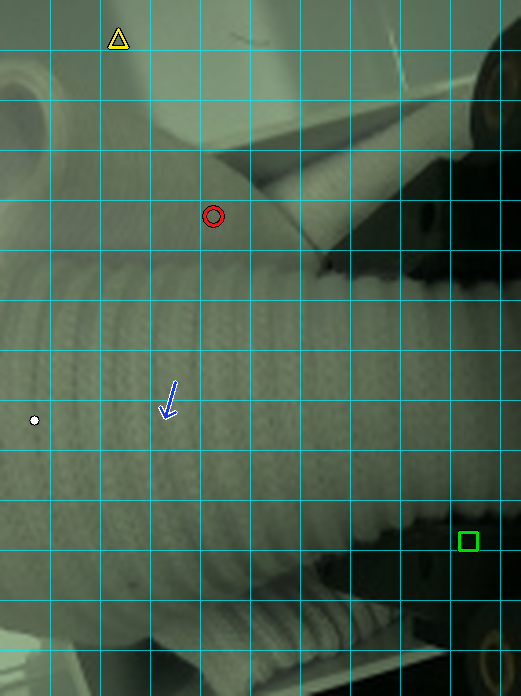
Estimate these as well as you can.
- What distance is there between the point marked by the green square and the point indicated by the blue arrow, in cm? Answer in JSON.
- {"value_cm": 2.7}
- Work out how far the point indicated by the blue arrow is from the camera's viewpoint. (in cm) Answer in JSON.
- {"value_cm": 6.6}
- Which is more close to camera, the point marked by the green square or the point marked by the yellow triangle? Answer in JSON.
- {"value": "point marked by the green square"}
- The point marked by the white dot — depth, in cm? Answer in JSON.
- {"value_cm": 6.6}
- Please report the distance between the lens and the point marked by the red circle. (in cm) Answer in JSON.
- {"value_cm": 8.3}
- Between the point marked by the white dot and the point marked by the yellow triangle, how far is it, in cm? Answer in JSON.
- {"value_cm": 10.6}
